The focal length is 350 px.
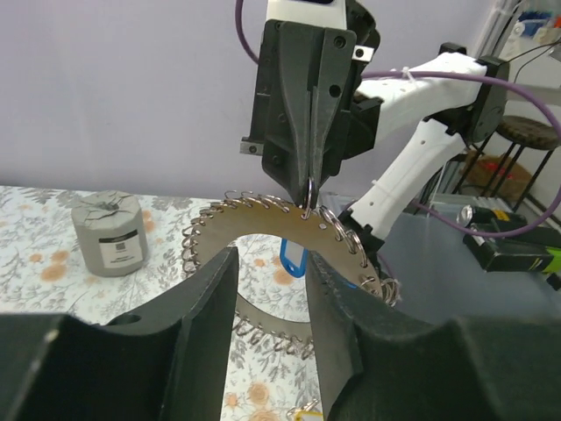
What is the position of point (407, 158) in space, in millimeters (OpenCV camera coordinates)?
(197, -82, 506)

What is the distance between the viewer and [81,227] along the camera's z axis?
1.756 ft

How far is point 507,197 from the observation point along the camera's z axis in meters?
2.199

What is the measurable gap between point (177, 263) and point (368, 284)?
50.1cm

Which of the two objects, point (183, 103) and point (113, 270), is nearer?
point (113, 270)

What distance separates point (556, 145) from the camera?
170.9 cm

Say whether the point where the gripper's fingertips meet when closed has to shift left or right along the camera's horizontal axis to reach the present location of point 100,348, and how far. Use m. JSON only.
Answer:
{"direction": "left", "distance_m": 0.019}

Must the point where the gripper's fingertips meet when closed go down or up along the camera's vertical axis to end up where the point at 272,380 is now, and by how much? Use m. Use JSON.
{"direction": "down", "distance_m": 0.221}

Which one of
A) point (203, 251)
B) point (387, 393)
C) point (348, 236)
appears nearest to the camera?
point (387, 393)

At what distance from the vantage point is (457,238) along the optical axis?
81.1 cm

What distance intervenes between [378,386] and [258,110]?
225 mm

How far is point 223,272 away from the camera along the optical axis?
0.113m

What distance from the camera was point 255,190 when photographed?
2.783ft

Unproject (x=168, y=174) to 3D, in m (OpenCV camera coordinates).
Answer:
(-0.246, -0.091, 0.807)

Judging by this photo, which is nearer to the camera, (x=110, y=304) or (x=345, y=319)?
(x=345, y=319)

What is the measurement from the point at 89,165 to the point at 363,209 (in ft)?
2.029

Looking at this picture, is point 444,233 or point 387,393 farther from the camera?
point 444,233

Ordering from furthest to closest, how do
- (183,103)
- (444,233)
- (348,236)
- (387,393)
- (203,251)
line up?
1. (444,233)
2. (183,103)
3. (203,251)
4. (348,236)
5. (387,393)

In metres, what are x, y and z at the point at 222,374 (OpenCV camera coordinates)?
(-0.017, 0.053, 0.112)

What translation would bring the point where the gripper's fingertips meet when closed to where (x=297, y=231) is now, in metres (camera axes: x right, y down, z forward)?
(0.015, -0.007, 0.053)

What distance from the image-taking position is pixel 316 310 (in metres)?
0.110

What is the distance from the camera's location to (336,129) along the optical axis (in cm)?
24.9

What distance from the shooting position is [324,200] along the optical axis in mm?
862

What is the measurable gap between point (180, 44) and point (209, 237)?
1.835 ft

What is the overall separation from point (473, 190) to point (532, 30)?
1.234 m

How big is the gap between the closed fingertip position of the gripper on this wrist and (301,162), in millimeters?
69

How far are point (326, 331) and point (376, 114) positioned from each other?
323mm
